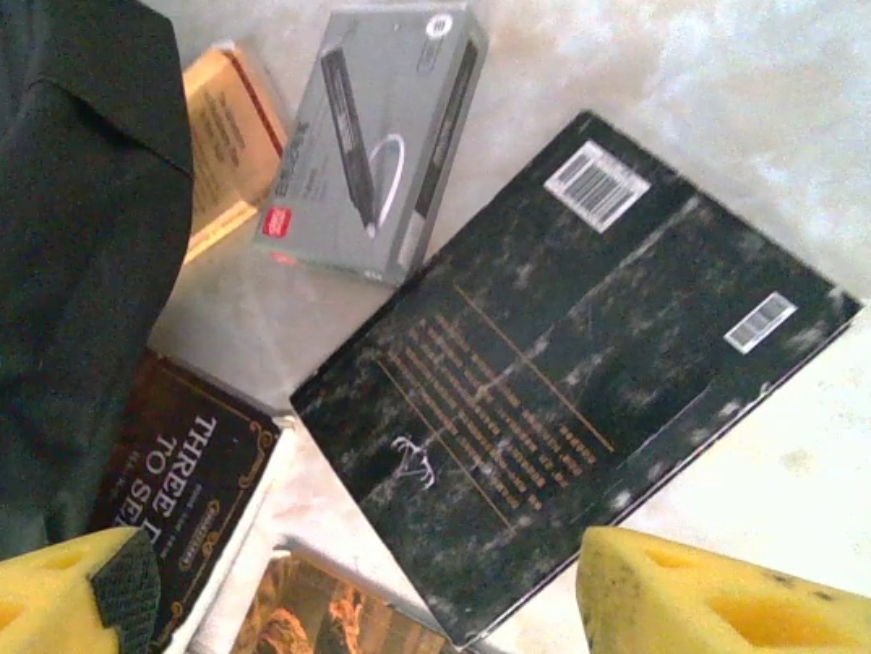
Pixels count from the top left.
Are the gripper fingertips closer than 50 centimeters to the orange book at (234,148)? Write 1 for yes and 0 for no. 1
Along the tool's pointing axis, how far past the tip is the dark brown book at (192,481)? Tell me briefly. 20.9 centimeters forward.
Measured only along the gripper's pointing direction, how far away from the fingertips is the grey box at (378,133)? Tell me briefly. Close to 26.5 centimeters.
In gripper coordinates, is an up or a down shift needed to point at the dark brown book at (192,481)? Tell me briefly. The gripper should go down.
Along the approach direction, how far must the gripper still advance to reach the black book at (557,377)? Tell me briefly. 16.8 centimeters in the pointing direction.
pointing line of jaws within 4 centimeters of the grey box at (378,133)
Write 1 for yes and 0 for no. 1
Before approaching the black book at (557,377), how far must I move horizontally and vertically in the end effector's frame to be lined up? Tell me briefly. Shift 8.5 centimeters to the right and 7.1 centimeters down.
